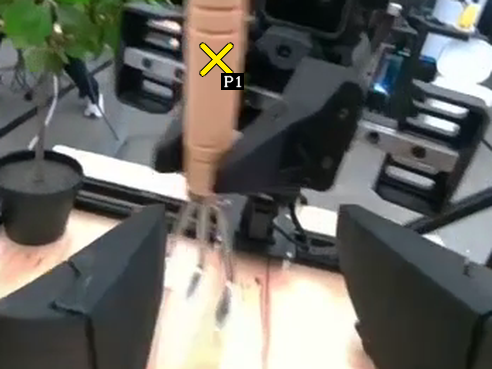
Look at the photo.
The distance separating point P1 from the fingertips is 0.054 m.
